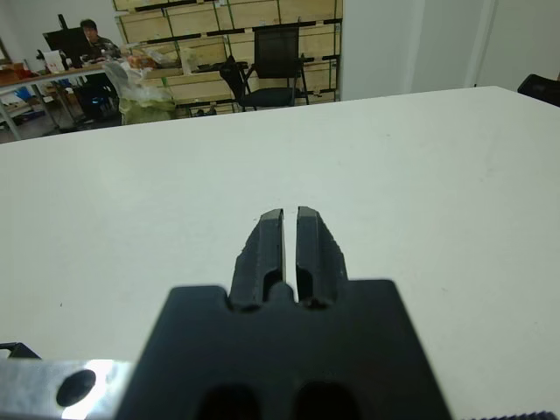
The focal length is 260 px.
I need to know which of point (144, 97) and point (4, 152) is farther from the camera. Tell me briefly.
Point (144, 97) is further away.
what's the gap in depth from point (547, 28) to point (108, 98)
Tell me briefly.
That's about 1.22 meters.
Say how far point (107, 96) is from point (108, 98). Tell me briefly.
0.02 meters or so.
